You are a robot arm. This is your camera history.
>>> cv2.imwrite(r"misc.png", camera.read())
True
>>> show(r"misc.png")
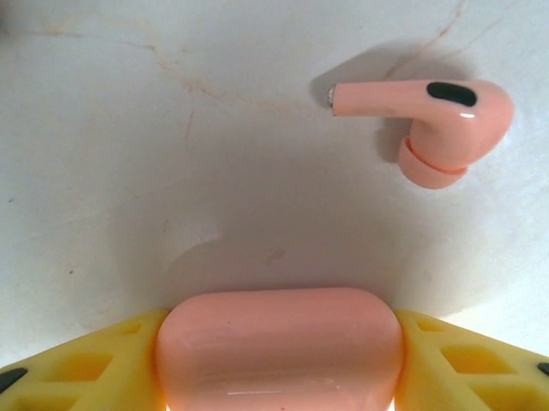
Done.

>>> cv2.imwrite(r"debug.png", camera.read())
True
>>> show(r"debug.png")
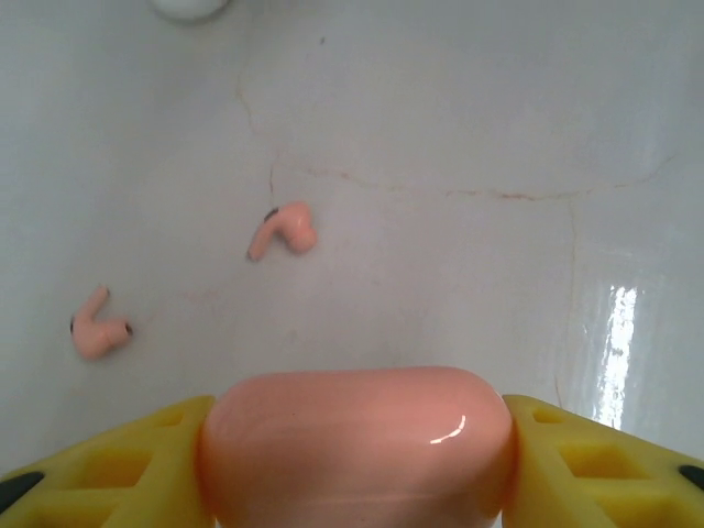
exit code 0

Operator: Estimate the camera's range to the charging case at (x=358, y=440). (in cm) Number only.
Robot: 7.2
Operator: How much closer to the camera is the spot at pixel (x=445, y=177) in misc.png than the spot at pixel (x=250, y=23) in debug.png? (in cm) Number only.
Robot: 17.1
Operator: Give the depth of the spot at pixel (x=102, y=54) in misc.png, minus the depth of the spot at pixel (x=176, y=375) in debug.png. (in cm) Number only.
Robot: -11.9
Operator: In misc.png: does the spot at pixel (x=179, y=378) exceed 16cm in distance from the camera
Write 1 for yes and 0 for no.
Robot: 0
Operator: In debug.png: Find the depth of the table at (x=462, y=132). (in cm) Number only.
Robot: 20.0
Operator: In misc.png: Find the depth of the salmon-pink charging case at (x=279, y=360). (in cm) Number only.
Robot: 7.1
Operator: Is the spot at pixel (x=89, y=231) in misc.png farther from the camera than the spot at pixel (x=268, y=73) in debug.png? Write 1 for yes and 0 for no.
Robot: 0
